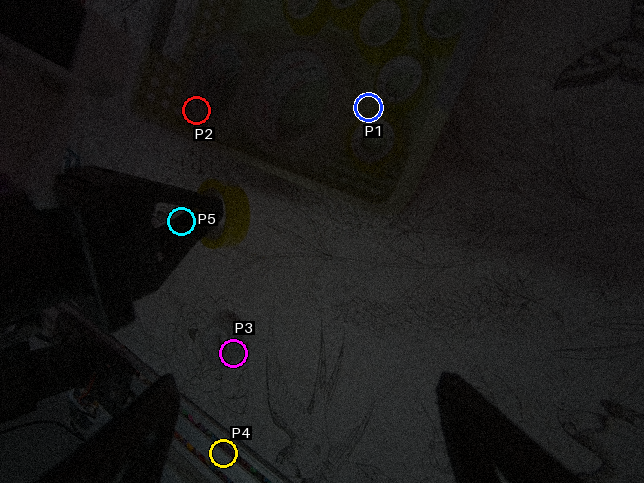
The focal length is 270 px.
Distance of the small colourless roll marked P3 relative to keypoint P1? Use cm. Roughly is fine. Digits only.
27

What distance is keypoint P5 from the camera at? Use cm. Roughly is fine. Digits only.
18

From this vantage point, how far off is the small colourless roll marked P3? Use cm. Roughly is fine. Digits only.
28

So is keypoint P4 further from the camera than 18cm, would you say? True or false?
true

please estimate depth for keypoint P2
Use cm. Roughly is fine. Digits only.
29

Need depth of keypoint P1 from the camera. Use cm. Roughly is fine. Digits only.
26

